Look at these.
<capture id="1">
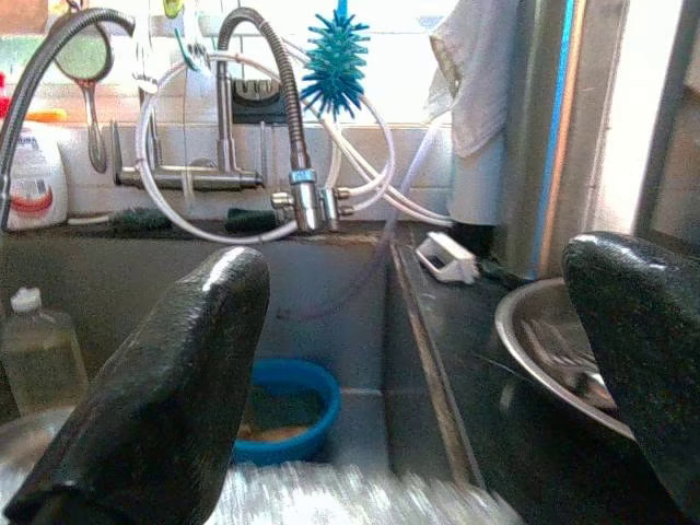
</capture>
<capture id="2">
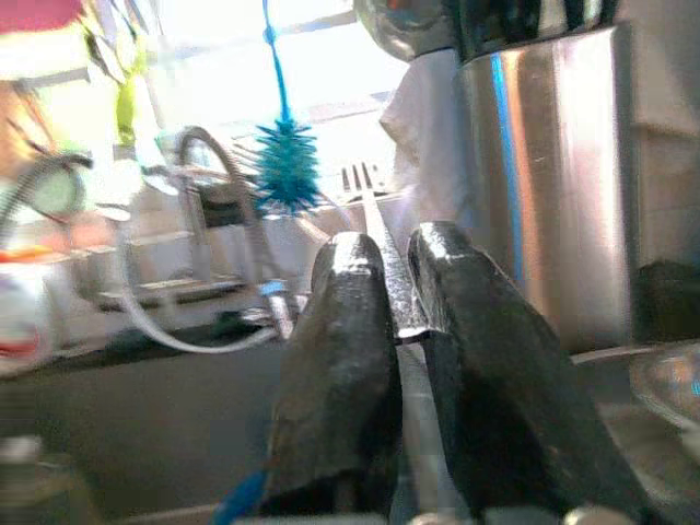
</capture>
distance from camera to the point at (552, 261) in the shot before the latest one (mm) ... 343
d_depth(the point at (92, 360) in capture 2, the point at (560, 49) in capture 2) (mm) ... 259
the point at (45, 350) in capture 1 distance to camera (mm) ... 517
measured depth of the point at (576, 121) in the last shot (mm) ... 296
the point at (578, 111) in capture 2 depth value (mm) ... 295
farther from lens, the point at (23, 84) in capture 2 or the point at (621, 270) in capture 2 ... point at (23, 84) in capture 2
